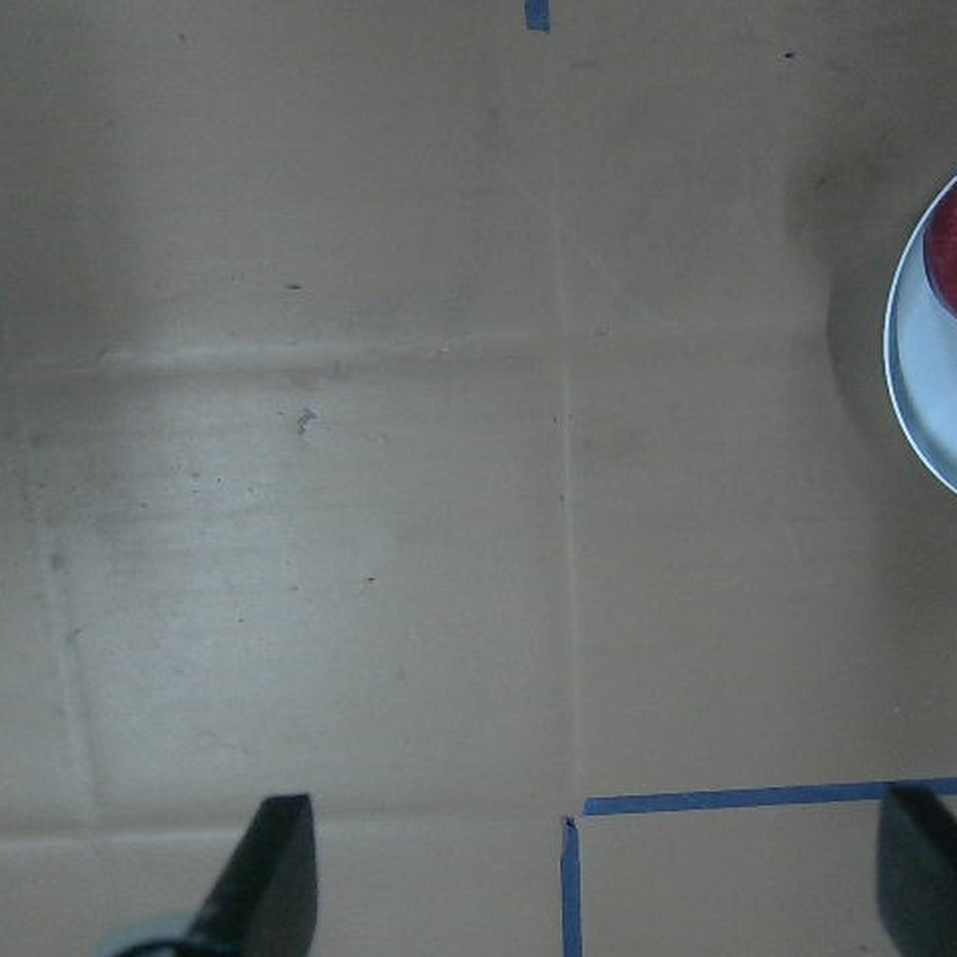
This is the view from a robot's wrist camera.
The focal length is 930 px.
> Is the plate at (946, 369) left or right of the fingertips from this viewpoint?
right
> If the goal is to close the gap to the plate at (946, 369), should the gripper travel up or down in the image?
up
